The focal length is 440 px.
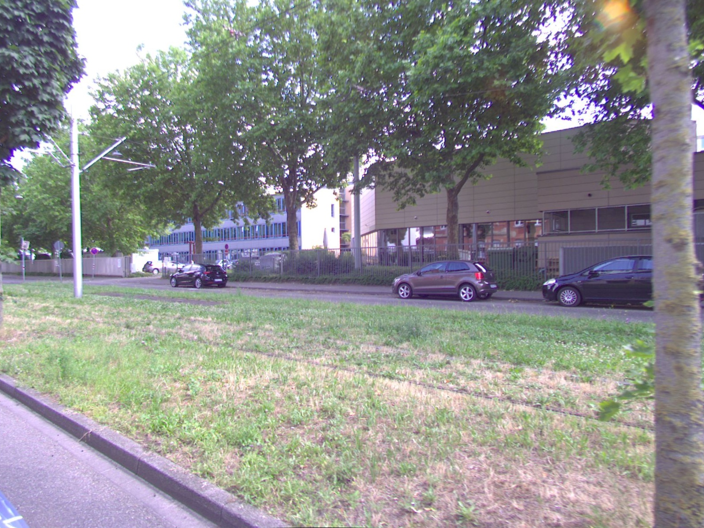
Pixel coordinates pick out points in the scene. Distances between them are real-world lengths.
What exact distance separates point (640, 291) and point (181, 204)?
98.6 ft

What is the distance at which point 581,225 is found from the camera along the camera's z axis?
24.2 meters

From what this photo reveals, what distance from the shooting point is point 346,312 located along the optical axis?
1118cm

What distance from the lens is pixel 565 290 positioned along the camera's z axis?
13.4m

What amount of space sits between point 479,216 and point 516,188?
100 inches

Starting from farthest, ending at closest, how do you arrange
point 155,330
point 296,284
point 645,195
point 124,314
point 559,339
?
point 296,284
point 645,195
point 124,314
point 155,330
point 559,339

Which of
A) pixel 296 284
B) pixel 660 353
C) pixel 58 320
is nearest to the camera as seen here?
pixel 660 353

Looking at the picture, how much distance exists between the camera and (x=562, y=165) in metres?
24.7

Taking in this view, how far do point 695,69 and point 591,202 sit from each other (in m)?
20.2

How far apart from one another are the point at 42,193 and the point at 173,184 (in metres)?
13.3

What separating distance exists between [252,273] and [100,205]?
826 inches

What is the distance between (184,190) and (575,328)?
106ft

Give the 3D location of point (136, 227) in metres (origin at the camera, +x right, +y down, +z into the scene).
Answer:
(-22.56, -3.70, 44.67)

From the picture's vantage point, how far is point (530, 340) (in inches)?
281

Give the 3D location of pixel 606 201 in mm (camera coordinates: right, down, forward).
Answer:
(10869, -2603, 19556)

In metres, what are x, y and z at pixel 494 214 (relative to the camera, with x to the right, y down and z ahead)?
(8.49, -2.92, 26.86)

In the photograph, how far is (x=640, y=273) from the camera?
40.8ft

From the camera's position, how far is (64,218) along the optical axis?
3871cm

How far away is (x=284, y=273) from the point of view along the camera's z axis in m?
27.8

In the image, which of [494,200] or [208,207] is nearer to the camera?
[494,200]

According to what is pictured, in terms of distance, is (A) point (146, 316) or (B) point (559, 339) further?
(A) point (146, 316)

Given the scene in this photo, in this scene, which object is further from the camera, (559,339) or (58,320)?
(58,320)

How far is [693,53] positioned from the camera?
1723mm
